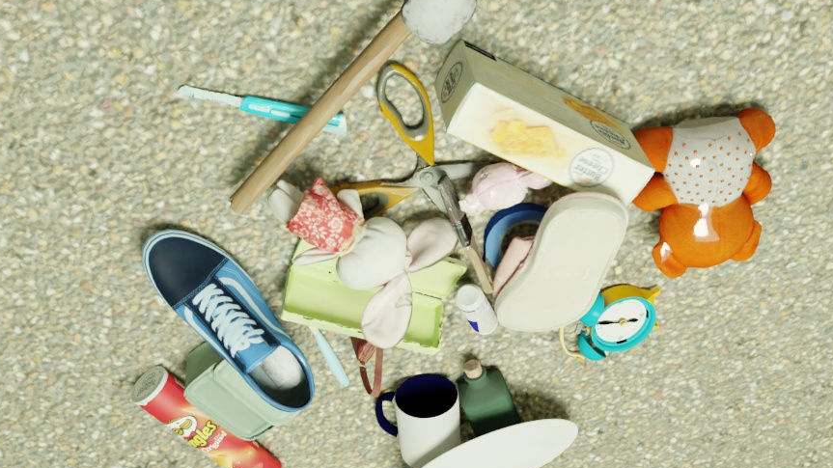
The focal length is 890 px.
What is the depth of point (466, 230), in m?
0.94
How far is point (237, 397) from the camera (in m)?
1.00
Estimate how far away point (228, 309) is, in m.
0.89
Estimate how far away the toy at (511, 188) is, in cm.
91.6
